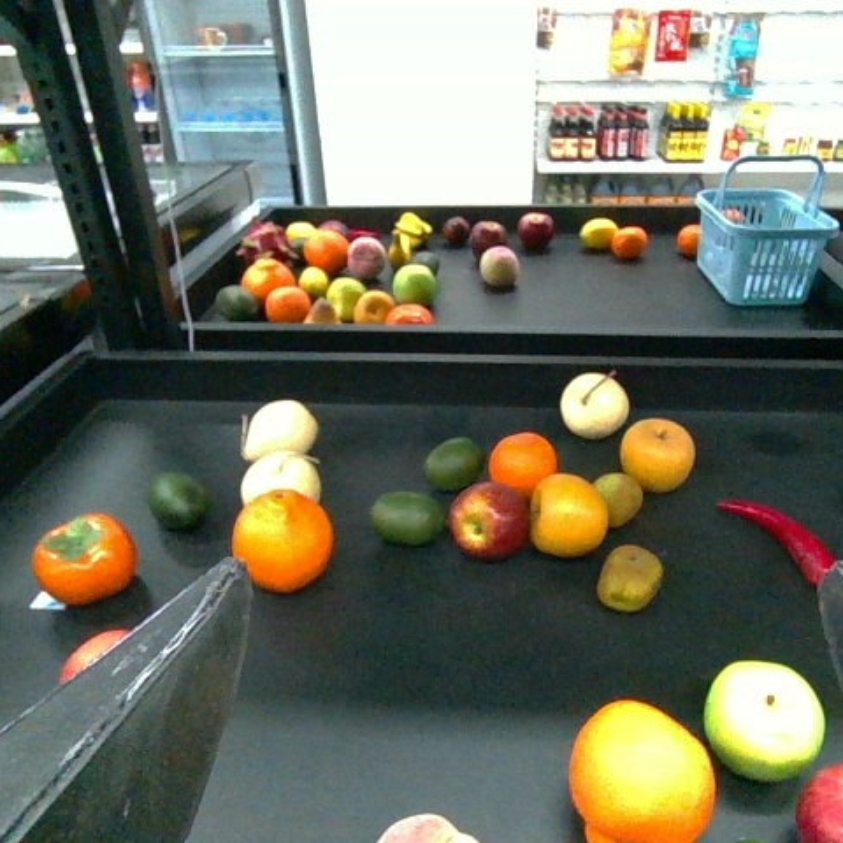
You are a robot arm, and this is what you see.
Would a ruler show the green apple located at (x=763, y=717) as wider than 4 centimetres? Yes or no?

yes

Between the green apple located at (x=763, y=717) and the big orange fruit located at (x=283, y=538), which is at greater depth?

the big orange fruit

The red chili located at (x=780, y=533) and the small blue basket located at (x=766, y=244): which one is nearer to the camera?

the red chili

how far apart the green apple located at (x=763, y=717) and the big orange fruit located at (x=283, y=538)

0.436 metres

